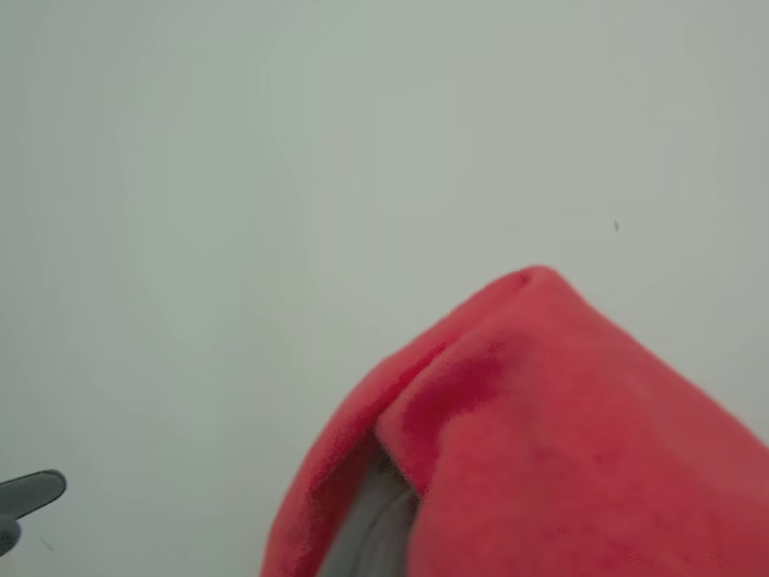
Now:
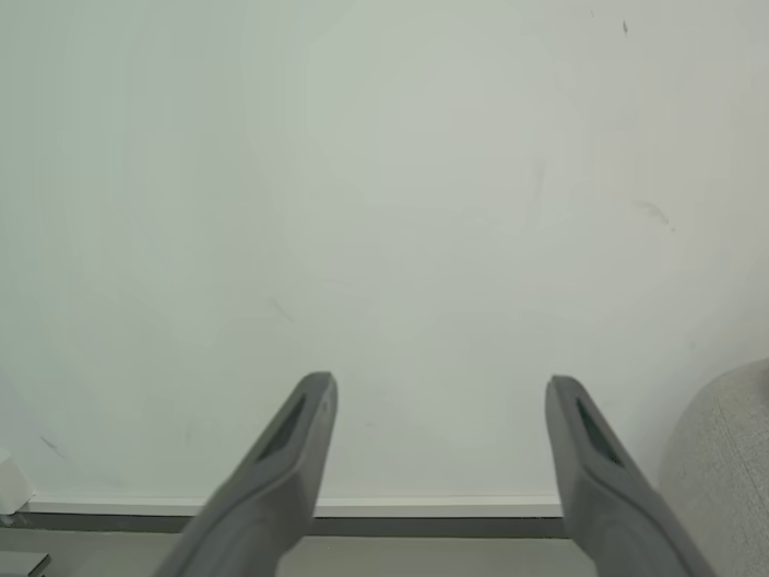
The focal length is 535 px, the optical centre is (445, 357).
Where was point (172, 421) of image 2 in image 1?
[168, 539]
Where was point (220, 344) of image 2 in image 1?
[223, 472]
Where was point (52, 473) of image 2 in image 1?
[47, 575]
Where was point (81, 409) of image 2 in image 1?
[84, 517]
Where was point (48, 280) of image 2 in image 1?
[72, 395]
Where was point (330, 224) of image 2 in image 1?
[338, 374]
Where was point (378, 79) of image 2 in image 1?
[392, 254]
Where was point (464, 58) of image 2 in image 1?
[471, 243]
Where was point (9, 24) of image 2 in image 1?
[71, 176]
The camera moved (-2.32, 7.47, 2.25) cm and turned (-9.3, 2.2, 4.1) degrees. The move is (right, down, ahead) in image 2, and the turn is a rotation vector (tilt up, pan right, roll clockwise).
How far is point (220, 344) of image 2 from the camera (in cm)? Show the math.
Match in image 1: (223, 472)
Lens distortion: small
Without the rotation = (223, 472) rotated by (9.3, -2.2, -4.1) degrees = (210, 401)
Shift in y = 401 − 344 = 57 px
Pixels from centre = 401 − 357 = 44 px
Depth = (focal length × move down − pixels from centre × move ahead) ÷ shift = (535 × 7.47 − 44 × 2.25) ÷ 57 = (3996.45 − 99) ÷ 57 = 3897.45 ÷ 57 = 68.4 cm
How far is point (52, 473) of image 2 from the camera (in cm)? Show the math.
Match in image 1: (47, 575)
Lens distortion: too large to triangulate
Depth by eye ≈ 87.1 cm
